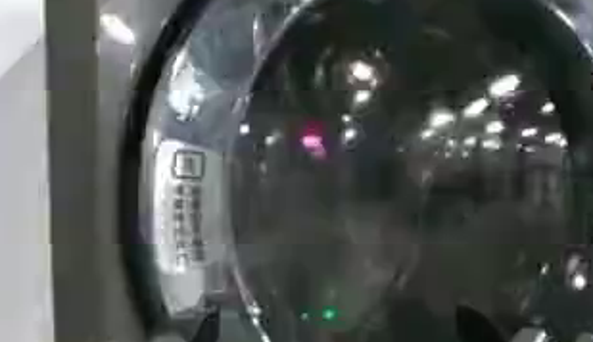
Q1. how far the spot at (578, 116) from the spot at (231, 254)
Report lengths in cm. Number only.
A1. 40

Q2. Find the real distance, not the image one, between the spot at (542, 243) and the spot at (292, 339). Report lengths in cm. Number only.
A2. 30

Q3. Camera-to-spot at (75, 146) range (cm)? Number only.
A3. 53

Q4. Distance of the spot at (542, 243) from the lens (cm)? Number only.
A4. 67

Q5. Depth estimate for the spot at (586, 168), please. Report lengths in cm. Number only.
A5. 67

